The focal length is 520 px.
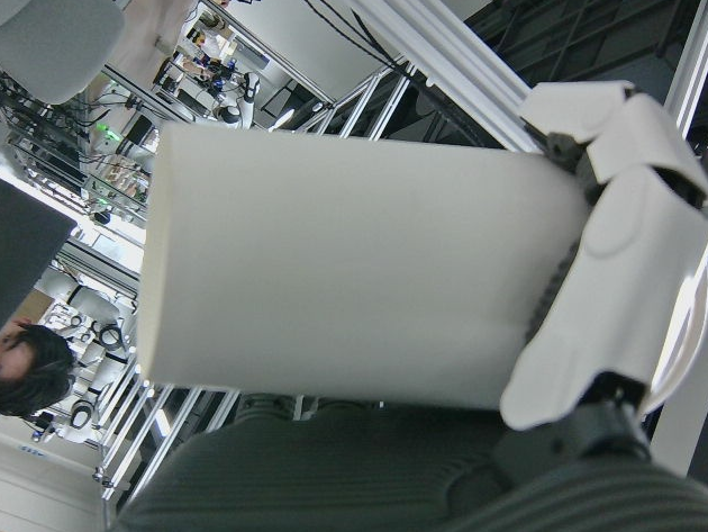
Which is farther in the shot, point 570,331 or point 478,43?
point 478,43

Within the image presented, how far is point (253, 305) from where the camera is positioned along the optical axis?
116mm

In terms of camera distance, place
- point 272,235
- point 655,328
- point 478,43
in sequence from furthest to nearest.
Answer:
1. point 478,43
2. point 272,235
3. point 655,328

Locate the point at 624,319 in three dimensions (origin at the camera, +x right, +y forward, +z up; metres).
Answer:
(0.048, 0.092, -0.010)

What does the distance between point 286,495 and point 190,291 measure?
47mm

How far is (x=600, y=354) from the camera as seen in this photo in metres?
0.091

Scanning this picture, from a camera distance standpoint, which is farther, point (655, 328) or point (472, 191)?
point (472, 191)

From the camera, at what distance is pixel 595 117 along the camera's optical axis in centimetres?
11.8

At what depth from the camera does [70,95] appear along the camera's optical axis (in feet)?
5.007

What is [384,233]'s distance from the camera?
4.57 inches

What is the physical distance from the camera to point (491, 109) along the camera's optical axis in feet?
1.853

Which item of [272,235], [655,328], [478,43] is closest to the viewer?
[655,328]

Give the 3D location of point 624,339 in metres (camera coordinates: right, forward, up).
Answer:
(0.048, 0.092, -0.013)

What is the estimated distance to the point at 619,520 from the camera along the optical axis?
77mm

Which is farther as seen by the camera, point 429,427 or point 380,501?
point 429,427

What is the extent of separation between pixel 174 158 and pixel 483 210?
0.235 feet

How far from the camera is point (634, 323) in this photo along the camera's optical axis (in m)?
0.093

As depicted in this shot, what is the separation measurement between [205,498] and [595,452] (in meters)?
0.073

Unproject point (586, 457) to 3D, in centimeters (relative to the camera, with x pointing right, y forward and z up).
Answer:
(3.9, 8.6, -3.2)

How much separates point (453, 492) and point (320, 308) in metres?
0.046

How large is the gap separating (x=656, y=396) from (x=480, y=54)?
0.506 m

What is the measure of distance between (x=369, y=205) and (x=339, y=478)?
58 millimetres

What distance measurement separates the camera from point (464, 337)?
121mm
